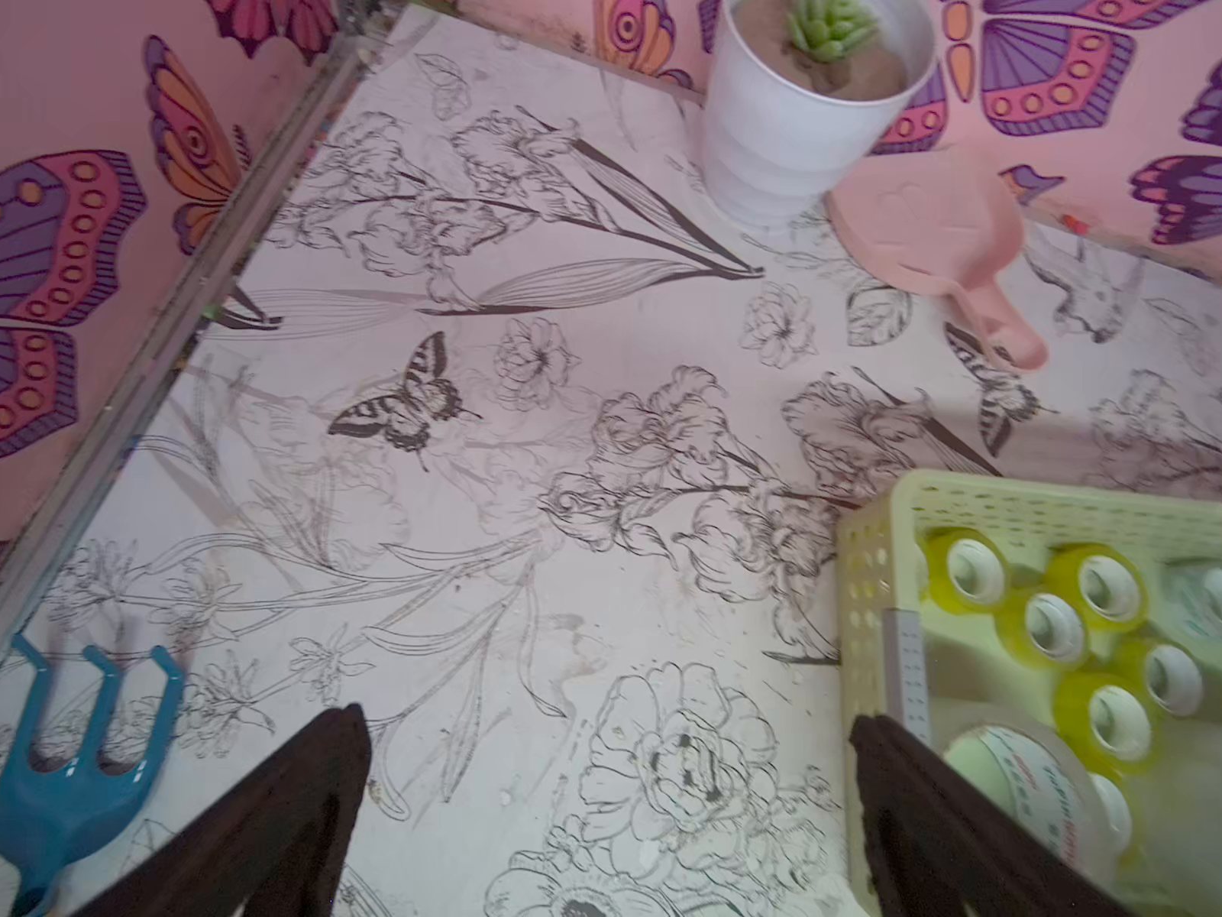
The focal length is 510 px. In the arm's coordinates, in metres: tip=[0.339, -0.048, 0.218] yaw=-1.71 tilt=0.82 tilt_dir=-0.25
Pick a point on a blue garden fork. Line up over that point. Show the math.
Blue garden fork: at (79, 766)
Spot straight below the gripper: (566, 678)
Offset right in the picture ~ -0.237 m
Offset up in the picture ~ -0.036 m
Picture right, in the arm's axes = (cos(yaw), sin(yaw)) = (cos(-1.71), sin(-1.71)) = (-0.139, -0.990)
Picture up, in the arm's axes = (-sin(yaw), cos(yaw)) = (0.990, -0.139)
Move = offset right * picture right + offset up * picture up = -0.237 * (-0.139, -0.990) + (-0.036) * (0.990, -0.139) = (-0.003, 0.240) m
New position = tip + move = (0.339, -0.048) + (-0.003, 0.240) = (0.336, 0.192) m
Length of the move = sqrt((-0.003)**2 + 0.240**2) = 0.240 m
Lined up before moving (within 0.02 m)? 0.240 >= 0.02, so no
